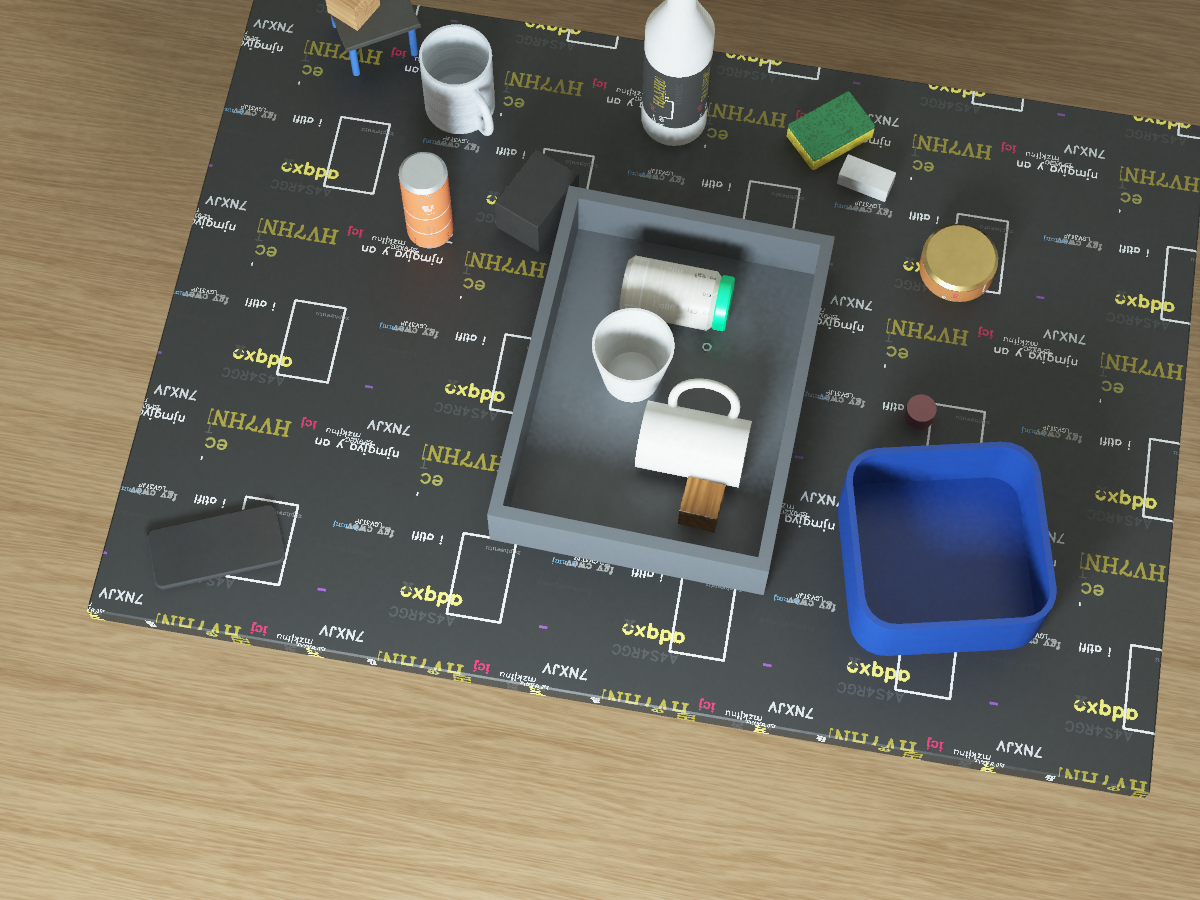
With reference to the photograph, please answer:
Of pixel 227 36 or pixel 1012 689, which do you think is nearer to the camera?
pixel 1012 689

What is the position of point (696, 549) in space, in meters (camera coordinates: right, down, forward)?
(0.101, 0.104, 2.411)

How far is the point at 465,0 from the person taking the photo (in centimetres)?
362.0

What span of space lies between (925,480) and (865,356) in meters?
0.161

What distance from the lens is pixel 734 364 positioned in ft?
8.432

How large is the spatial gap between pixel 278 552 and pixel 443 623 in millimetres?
194

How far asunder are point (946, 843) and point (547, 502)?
0.935 meters

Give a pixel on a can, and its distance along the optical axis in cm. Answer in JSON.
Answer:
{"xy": [426, 199], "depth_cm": 251.5}

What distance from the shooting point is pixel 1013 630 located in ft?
7.834

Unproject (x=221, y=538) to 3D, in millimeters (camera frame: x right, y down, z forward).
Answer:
(-406, 95, 2483)

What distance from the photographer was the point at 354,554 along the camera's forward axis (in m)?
2.486

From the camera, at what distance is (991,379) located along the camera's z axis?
2569 millimetres

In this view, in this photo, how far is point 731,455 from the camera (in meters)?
2.455

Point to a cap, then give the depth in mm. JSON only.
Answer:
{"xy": [920, 412], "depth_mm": 2527}

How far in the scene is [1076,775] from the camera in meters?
2.399

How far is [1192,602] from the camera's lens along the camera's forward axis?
3251mm

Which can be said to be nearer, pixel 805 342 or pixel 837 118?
pixel 805 342

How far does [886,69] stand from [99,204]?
1219mm

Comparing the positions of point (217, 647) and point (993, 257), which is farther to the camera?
point (217, 647)
